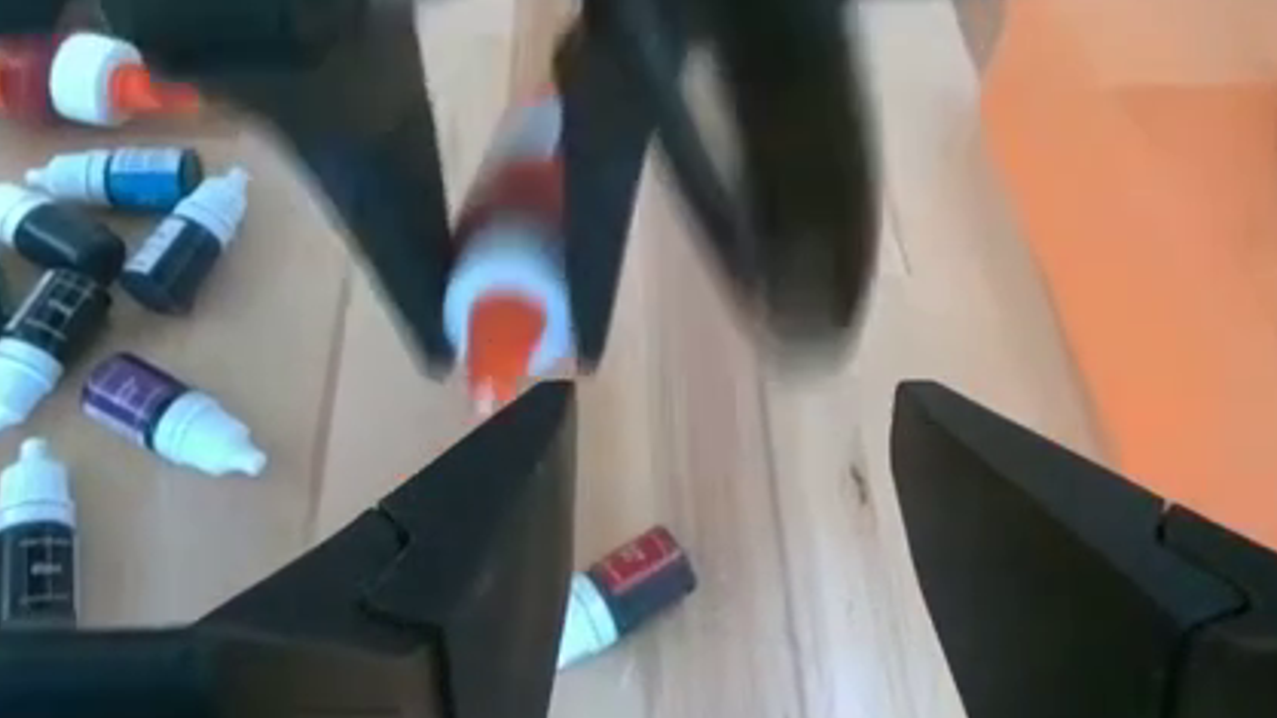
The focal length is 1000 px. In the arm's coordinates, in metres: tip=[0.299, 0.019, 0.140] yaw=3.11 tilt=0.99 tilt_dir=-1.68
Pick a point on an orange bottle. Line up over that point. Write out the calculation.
Orange bottle: at (38, 77)
Going straight down, the gripper lands at: (605, 711)
Gap right in the image: about -0.177 m
Gap up in the image: about 0.164 m
Image right, in the arm's axes = (cos(yaw), sin(yaw)) = (cos(3.11), sin(3.11)) = (-1.000, 0.032)
Image up, in the arm's axes = (-sin(yaw), cos(yaw)) = (-0.032, -1.000)
Move = gap right * image right + gap up * image up = -0.177 * (-1.000, 0.032) + 0.164 * (-0.032, -1.000) = (0.172, -0.170) m
New position = tip + move = (0.299, 0.019) + (0.172, -0.170) = (0.471, -0.151) m
Length of the move = sqrt(0.172^2 + (-0.170)^2) = 0.242 m
Lined up before the move (within 0.02 m)? 0.242 >= 0.02, so no
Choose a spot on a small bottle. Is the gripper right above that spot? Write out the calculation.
Small bottle: at (139, 398)
Going straight down, the gripper lands at: (605, 711)
Gap right in the image: about -0.122 m
Gap up in the image: about 0.066 m
Image right, in the arm's axes = (cos(yaw), sin(yaw)) = (cos(3.11), sin(3.11)) = (-1.000, 0.032)
Image up, in the arm's axes = (-sin(yaw), cos(yaw)) = (-0.032, -1.000)
Move = gap right * image right + gap up * image up = -0.122 * (-1.000, 0.032) + 0.066 * (-0.032, -1.000) = (0.120, -0.070) m
New position = tip + move = (0.299, 0.019) + (0.120, -0.070) = (0.419, -0.051) m
Length of the move = sqrt(0.120^2 + (-0.070)^2) = 0.139 m
Lined up (within 0.02 m)? 0.139 >= 0.02, so no
